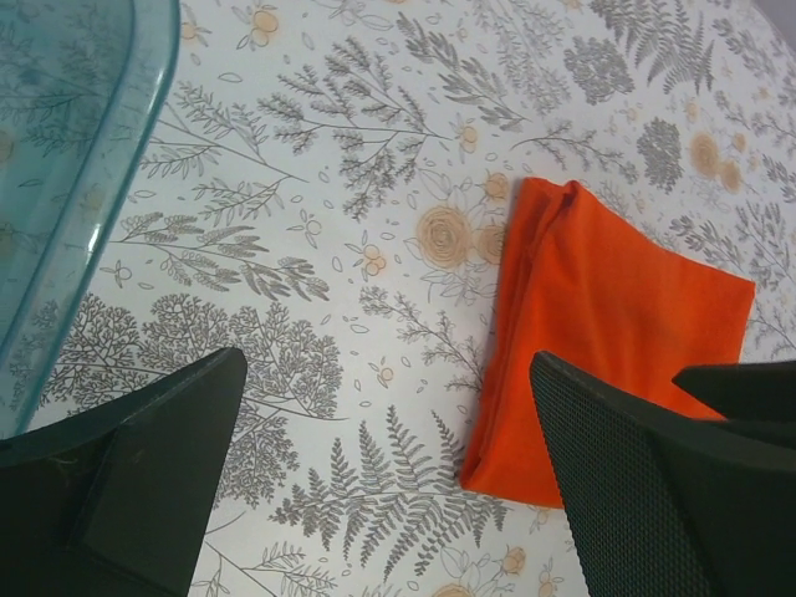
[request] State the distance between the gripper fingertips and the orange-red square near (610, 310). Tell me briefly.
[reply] Straight-line range from the fingertips to the orange-red square near (610, 310): 0.234 metres.
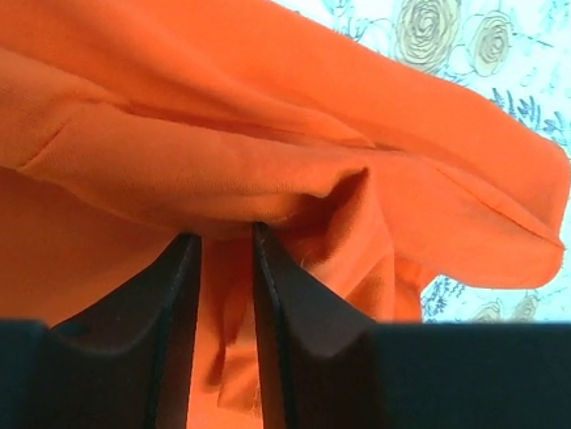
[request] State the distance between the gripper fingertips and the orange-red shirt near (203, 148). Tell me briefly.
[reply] Straight-line range from the fingertips to the orange-red shirt near (203, 148): 0.030 metres.
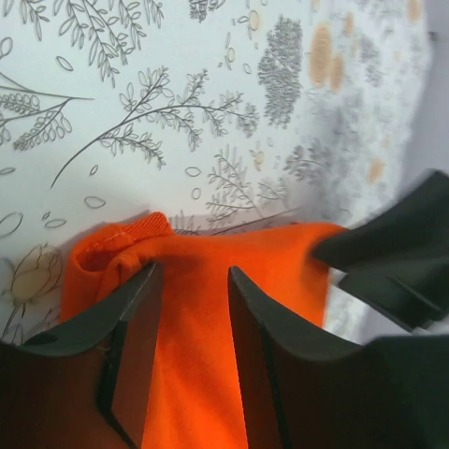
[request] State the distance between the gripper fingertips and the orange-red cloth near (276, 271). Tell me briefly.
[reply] Straight-line range from the fingertips to the orange-red cloth near (276, 271): 0.076 metres.
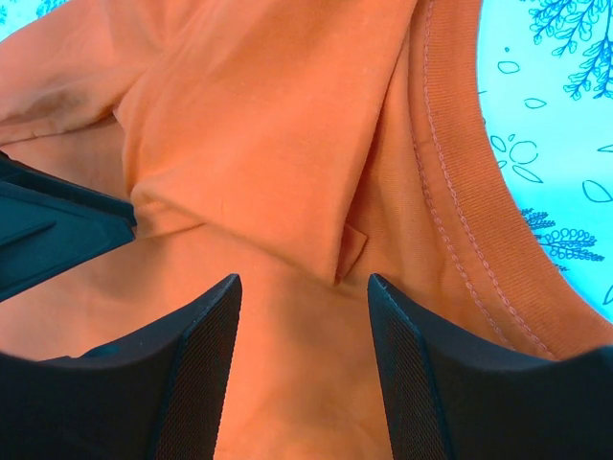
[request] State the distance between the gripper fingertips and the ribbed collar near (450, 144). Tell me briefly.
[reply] Straight-line range from the fingertips to the ribbed collar near (450, 144): 0.075 metres.
